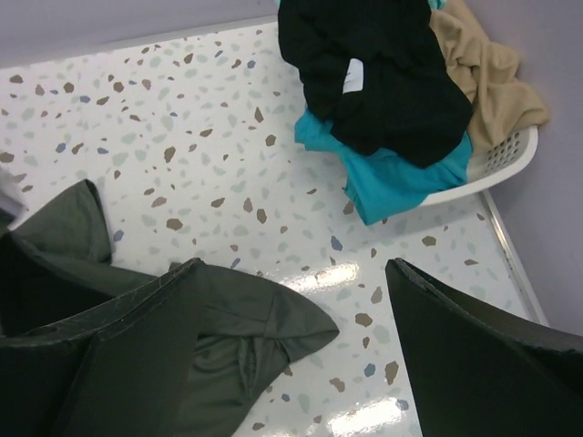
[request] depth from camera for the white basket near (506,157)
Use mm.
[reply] roughly 452 millimeters
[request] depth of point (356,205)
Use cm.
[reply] roughly 40.2 centimeters
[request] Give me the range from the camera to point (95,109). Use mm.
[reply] roughly 508 millimeters
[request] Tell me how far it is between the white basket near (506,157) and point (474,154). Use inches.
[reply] roughly 1.5 inches
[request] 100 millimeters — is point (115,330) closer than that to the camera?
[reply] yes
